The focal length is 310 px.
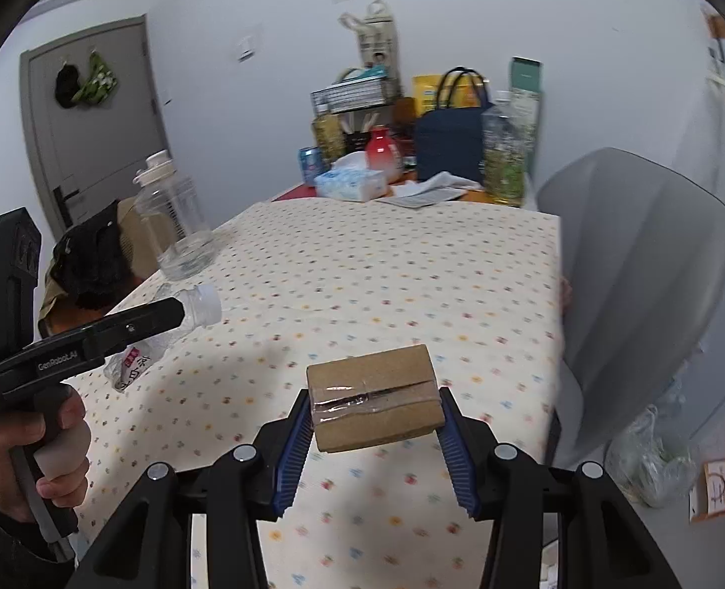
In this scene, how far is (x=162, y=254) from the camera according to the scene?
1.523 ft

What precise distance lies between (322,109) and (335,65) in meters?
0.29

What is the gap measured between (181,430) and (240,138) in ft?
4.54

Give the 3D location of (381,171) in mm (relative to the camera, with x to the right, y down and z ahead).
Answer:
(41, -268, 632)

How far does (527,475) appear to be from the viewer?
0.06 m

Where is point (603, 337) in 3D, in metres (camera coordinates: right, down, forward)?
(0.464, 0.075, 0.455)

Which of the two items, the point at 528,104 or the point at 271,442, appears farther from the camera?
the point at 528,104

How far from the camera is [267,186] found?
4.353 ft

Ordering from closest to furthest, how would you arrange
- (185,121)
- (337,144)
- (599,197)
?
1. (599,197)
2. (337,144)
3. (185,121)

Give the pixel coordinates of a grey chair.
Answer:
(637,273)

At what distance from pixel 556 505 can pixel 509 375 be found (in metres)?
0.20

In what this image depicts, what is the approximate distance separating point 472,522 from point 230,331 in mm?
314

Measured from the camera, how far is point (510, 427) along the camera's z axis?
19.4 centimetres

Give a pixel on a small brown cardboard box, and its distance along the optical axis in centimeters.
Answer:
(375, 398), 10.1 centimeters

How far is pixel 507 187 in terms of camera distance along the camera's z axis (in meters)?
0.52

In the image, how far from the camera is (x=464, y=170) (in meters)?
0.61

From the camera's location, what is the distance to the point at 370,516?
159mm

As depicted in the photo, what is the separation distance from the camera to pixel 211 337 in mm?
336

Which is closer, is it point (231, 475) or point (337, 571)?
point (231, 475)
